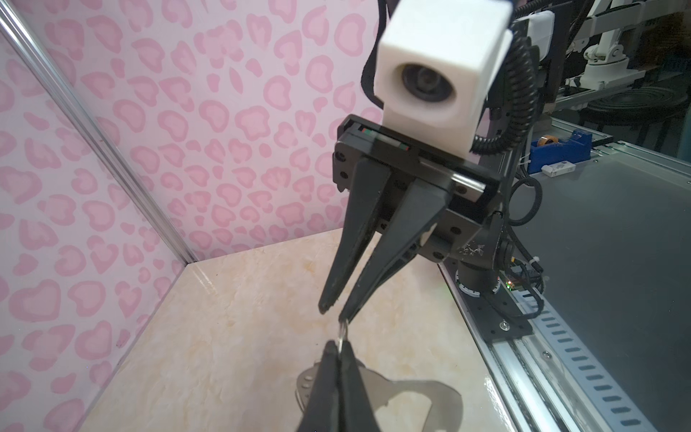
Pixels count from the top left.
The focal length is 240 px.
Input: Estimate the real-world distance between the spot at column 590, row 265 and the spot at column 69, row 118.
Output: Approximately 110.5 cm.
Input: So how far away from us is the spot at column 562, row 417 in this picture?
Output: About 28.8 cm from the camera.
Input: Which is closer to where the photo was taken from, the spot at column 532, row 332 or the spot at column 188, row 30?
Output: The nearer one is the spot at column 532, row 332.
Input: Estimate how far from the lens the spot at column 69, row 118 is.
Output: Maybe 55.7 cm.
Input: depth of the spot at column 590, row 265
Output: Looks like 41.9 cm.
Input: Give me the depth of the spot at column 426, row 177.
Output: 13.1 cm or so.
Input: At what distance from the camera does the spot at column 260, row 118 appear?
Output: Roughly 61.3 cm from the viewpoint.
